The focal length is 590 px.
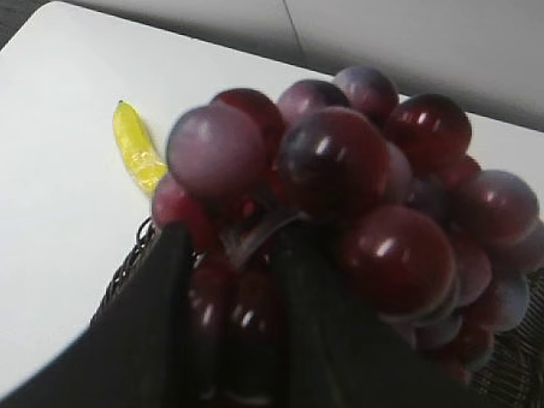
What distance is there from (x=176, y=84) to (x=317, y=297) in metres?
0.551

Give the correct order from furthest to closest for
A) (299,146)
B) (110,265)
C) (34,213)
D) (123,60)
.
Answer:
1. (123,60)
2. (34,213)
3. (110,265)
4. (299,146)

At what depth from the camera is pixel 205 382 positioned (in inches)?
3.76

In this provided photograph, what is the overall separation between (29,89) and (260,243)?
659mm

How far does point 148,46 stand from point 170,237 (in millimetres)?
590

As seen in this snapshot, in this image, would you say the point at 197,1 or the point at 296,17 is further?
the point at 197,1

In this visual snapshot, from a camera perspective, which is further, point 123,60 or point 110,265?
point 123,60

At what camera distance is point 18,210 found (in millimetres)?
597

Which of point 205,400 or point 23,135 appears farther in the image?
point 23,135

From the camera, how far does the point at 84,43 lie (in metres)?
0.695

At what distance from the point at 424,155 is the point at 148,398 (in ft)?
0.294

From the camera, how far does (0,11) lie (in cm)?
197.9

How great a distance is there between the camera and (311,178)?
0.345ft

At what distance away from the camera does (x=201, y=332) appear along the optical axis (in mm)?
96

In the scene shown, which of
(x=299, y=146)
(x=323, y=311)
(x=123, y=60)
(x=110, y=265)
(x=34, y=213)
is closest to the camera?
(x=323, y=311)

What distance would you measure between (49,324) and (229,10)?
0.347 meters

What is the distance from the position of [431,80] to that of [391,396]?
48.8 cm

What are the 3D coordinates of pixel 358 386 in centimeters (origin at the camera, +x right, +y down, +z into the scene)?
(1.0, 2.0, 7.0)

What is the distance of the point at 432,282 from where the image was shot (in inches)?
4.10

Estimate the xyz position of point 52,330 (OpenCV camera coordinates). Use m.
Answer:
(-0.190, 0.109, 0.517)

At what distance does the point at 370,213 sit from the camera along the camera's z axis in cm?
10.8

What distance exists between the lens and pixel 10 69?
716mm

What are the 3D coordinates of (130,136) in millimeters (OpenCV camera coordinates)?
(-138, -66, 567)
